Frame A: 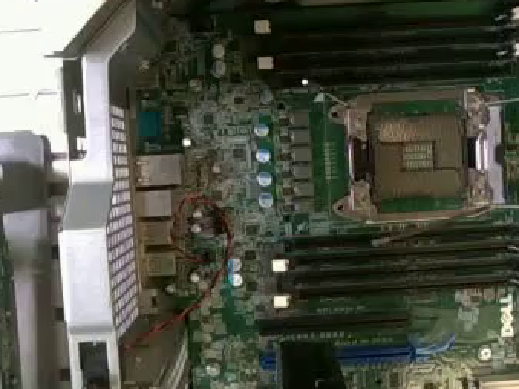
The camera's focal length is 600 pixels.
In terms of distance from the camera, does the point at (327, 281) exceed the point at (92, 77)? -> yes
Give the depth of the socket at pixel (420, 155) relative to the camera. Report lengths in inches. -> 14.0 inches
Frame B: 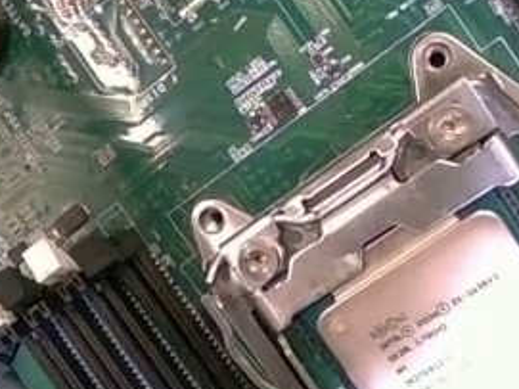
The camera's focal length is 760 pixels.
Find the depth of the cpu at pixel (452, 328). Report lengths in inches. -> 5.8 inches
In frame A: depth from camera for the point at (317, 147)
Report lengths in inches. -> 14.1 inches
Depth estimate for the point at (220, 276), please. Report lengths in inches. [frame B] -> 6.3 inches
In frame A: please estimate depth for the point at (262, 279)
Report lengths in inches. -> 14.2 inches
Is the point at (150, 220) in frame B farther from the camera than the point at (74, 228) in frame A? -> no
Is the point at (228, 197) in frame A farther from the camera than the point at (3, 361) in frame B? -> yes
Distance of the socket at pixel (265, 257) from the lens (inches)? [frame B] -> 6.1 inches
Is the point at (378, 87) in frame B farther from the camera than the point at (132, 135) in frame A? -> no
